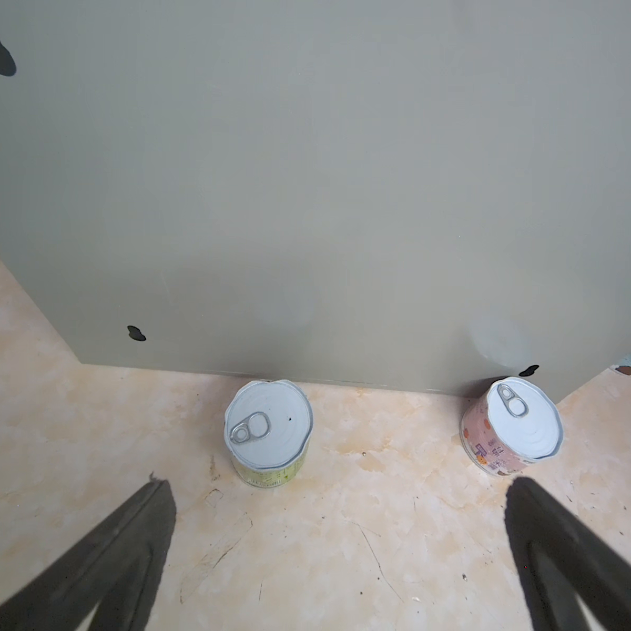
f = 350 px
From the fingertips, the distance to the pink can at pixel x=510, y=426 comes to 292 mm.
The short can at pixel x=268, y=415 sits 219 mm from the gripper's fingertips.
